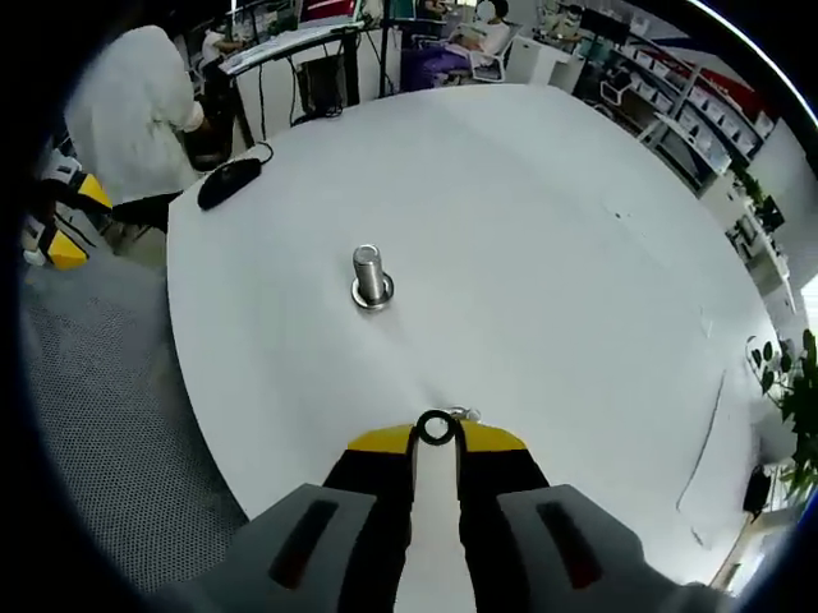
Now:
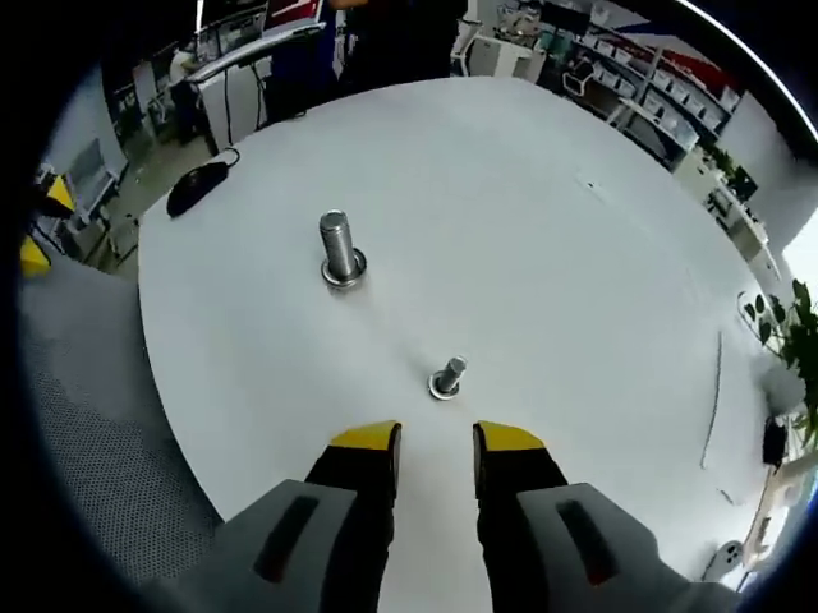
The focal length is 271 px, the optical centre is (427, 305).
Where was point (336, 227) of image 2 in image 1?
[370, 263]
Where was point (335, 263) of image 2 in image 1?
[365, 287]
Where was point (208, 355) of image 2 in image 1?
[237, 358]
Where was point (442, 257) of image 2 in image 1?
[467, 285]
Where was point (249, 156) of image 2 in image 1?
[283, 155]
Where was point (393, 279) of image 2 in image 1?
[418, 304]
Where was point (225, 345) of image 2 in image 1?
[254, 350]
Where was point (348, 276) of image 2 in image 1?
[376, 300]
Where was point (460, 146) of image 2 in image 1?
[494, 164]
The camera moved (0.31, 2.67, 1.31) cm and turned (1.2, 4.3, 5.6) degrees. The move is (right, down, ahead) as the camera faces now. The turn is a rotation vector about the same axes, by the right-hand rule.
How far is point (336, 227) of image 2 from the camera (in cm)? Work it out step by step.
Same point in image 1: (370, 263)
Lens distortion: small
Without the rotation = (370, 263) rotated by (-1.2, -4.3, -5.6) degrees = (345, 275)
Disparity in y = 275 - 227 = 48 px
Pixels from centre = 275 - 305 = -30 px
Depth = (focal length * move down - pixels from centre * move ahead) / disparity = (271 * 2.67 - (-30) * 1.31) / 48 = (723.57 - (-39.3)) / 48 = 762.87 / 48 = 15.9 cm
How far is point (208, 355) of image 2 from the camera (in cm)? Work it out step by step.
Same point in image 1: (237, 358)
Lens distortion: too large to triangulate
Depth by eye: about 16.7 cm
